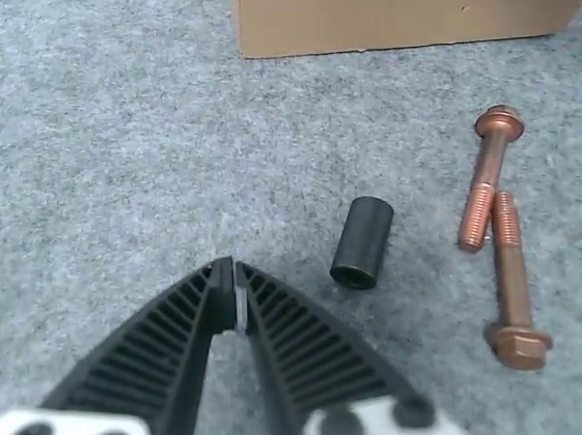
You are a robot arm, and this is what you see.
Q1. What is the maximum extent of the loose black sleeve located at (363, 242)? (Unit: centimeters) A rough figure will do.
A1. 4 centimeters

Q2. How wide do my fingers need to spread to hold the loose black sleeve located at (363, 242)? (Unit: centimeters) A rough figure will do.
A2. 2 centimeters

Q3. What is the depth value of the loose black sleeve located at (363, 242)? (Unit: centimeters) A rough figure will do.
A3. 18 centimeters

